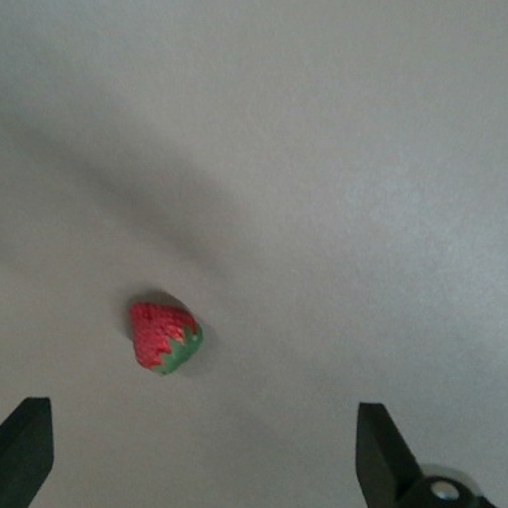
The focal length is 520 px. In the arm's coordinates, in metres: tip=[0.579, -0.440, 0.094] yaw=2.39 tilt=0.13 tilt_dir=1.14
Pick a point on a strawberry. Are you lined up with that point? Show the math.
Strawberry: at (167, 333)
Going straight down, the gripper lands at: (209, 320)
Error right in the image ≈ -0.019 m
Error up in the image ≈ 0.003 m
Image right, in the arm's axes = (cos(yaw), sin(yaw)) = (cos(2.39), sin(2.39)) = (-0.731, 0.683)
Image up, in the arm's axes = (-sin(yaw), cos(yaw)) = (-0.683, -0.731)
Move = error right × image right + error up × image up = -0.019 × (-0.731, 0.683) + 0.003 × (-0.683, -0.731) = (0.012, -0.015) m
New position = tip + move = (0.579, -0.440) + (0.012, -0.015) = (0.591, -0.455) m
Length of the move = √(0.012² + (-0.015)²) = 0.019 m
Lined up (within 0.02 m)? 0.019 < 0.02, so yes
